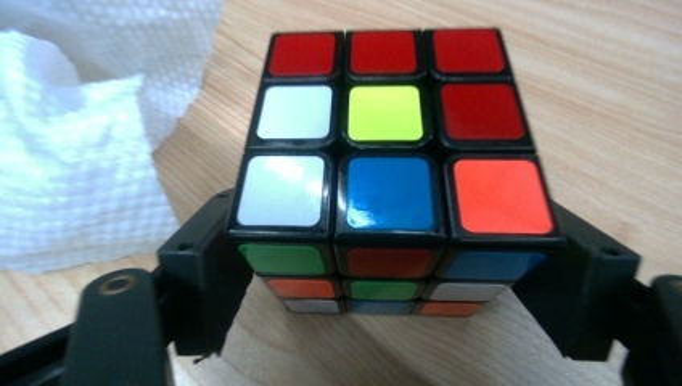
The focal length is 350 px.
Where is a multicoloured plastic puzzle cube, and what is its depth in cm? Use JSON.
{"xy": [391, 221], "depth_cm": 5.5}
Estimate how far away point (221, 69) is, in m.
0.165
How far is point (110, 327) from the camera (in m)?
0.051
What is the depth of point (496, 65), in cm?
6.8
